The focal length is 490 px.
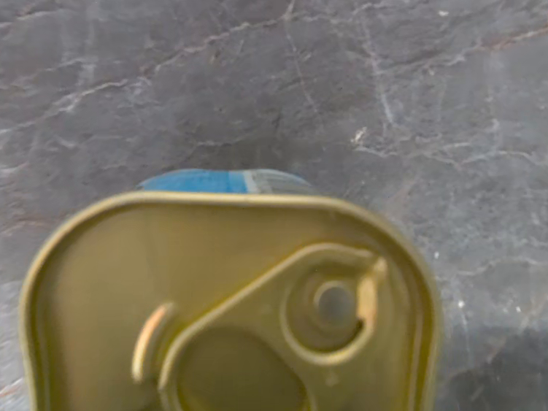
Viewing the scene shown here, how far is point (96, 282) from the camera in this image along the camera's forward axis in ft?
0.22

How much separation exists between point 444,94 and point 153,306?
10.0cm

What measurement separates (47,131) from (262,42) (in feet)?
0.21

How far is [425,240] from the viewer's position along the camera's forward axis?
0.466 ft

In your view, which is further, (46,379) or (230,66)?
(230,66)

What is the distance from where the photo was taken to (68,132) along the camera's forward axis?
13.0cm

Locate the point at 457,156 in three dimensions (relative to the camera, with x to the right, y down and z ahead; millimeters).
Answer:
(49, -13, 138)

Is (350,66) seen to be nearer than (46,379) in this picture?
No

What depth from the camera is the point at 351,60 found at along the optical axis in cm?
13.2

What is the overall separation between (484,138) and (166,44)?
0.291ft

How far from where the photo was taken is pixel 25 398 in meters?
0.14

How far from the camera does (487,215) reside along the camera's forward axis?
14.2 cm

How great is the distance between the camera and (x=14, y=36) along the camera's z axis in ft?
0.41

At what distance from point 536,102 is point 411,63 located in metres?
0.04

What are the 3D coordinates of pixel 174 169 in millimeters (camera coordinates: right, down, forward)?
(-28, -10, 134)

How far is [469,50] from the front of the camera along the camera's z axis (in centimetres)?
13.3

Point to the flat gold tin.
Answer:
(235, 410)

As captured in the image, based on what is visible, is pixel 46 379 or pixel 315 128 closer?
pixel 46 379
